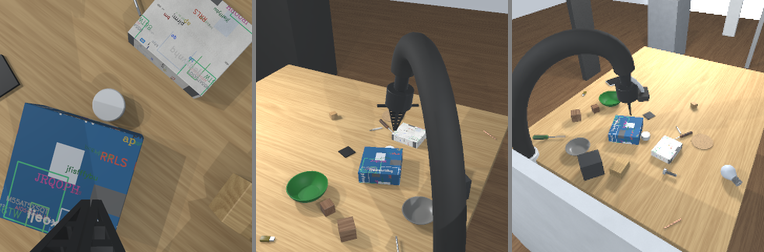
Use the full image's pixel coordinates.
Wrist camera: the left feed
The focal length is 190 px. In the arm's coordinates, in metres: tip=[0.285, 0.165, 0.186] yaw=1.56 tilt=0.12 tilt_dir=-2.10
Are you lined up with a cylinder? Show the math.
Cylinder: at (108, 105)
Going straight down, the gripper lands at: (112, 161)
Offset right in the image ≈ -0.008 m
Offset up in the image ≈ 0.060 m
Image right, in the arm's axes = (cos(yaw), sin(yaw)) = (cos(1.56), sin(1.56)) = (0.011, 1.000)
Image up, in the arm's axes = (-sin(yaw), cos(yaw)) = (-1.000, 0.011)
Move = offset right × image right + offset up × image up = -0.008 × (0.011, 1.000) + 0.060 × (-1.000, 0.011) = (-0.060, -0.007) m
Goal = tip + move = (0.285, 0.165) + (-0.060, -0.007) = (0.225, 0.158) m
Length of the move = √((-0.060)² + (-0.007)²) = 0.060 m
Lined up (within 0.02 m)? 0.060 ≥ 0.02, so no
